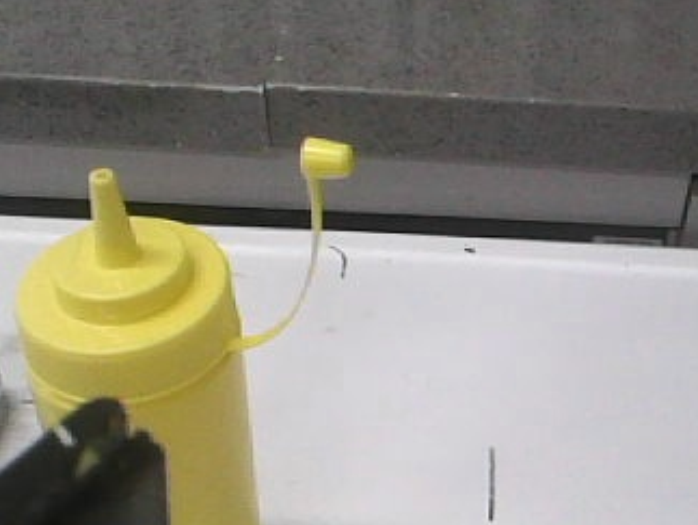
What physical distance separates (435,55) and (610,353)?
0.589ft

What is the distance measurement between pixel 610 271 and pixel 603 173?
52 millimetres

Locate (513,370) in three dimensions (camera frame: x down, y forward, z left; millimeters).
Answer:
(51, 506, -78)

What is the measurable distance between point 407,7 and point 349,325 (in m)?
0.19

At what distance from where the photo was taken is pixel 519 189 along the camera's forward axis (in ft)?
1.86

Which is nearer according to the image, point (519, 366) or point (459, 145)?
point (519, 366)

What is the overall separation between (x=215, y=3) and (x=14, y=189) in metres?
0.15

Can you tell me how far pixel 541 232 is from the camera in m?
0.58

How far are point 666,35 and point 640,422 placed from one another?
0.22 meters

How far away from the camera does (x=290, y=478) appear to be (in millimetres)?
462

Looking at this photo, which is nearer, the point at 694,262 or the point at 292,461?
the point at 292,461

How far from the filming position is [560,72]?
1.775 ft

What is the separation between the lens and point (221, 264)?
320 millimetres

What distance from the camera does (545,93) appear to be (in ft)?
1.72

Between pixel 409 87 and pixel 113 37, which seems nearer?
pixel 409 87

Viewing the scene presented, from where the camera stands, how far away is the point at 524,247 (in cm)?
57.6

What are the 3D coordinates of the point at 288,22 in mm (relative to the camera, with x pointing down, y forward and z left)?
(-133, 585, 34)

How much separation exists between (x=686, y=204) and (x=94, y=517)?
1.667 feet

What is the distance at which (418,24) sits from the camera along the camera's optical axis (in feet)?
1.91

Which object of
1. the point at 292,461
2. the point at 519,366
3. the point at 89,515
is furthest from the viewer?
the point at 519,366

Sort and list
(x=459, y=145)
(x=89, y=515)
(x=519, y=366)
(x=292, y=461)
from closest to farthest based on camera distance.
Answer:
(x=89, y=515)
(x=292, y=461)
(x=519, y=366)
(x=459, y=145)

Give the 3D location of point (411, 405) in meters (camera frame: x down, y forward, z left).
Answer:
(0.065, 0.492, -0.029)

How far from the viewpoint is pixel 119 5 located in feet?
1.97
